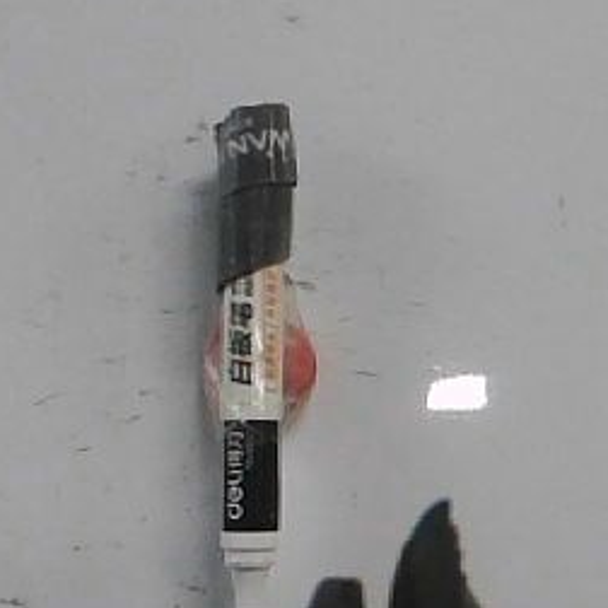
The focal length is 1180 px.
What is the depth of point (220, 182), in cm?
30.3
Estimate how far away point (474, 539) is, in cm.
32.6
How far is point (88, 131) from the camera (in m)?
0.325
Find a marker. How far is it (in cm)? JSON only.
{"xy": [259, 172], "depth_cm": 29.8}
